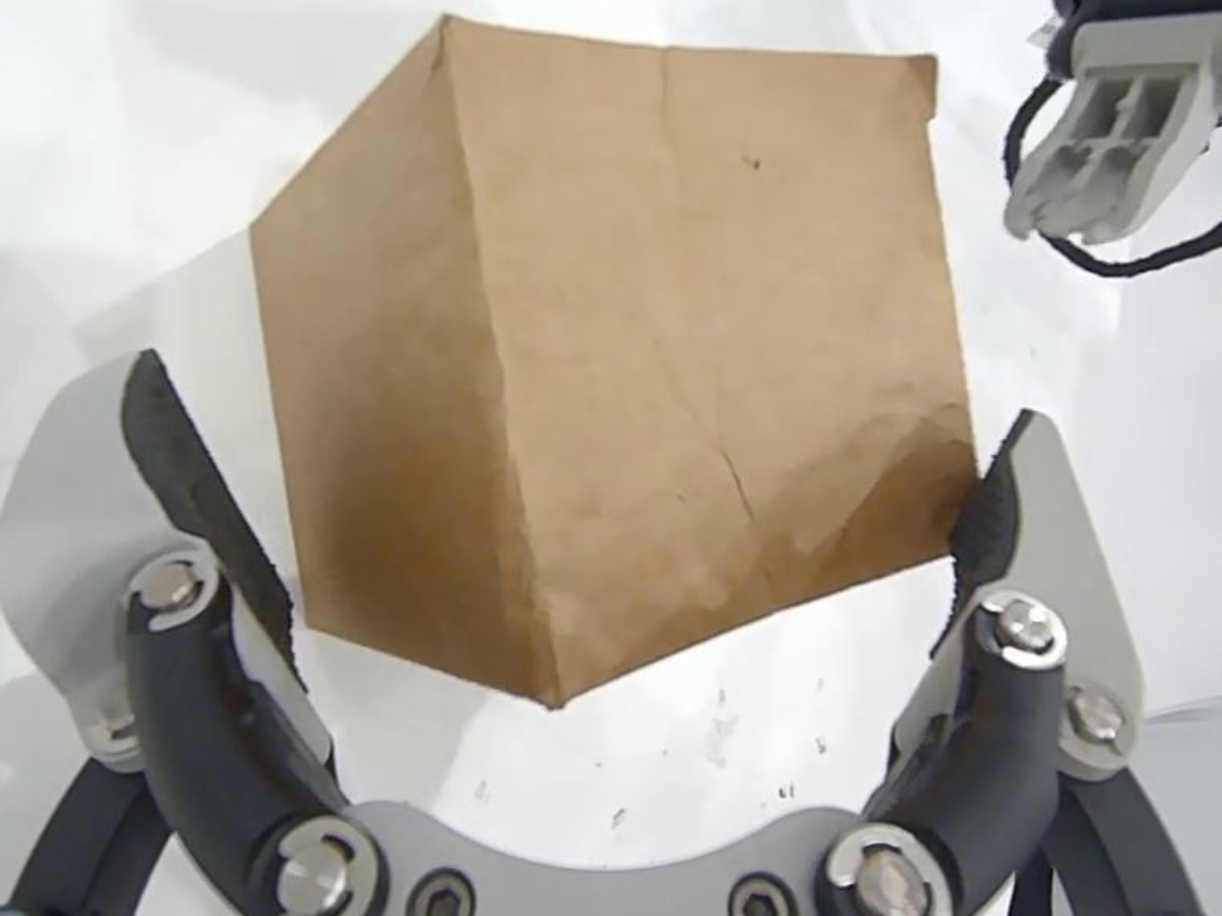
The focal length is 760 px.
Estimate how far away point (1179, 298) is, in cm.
319.6
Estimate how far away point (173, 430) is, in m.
0.091
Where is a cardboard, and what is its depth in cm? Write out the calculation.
Pixel: (614, 352)
Edge pixels: (580, 39), (645, 662)
Span in pixels = sqrt((645 - 580)^2 + (662 - 39)^2) = 626 px
Real span ≈ 7.6 cm
Depth = focal length * real span / span in pixels = 760 * 7.6 / 626 = 9.2 cm
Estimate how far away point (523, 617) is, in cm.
8.7
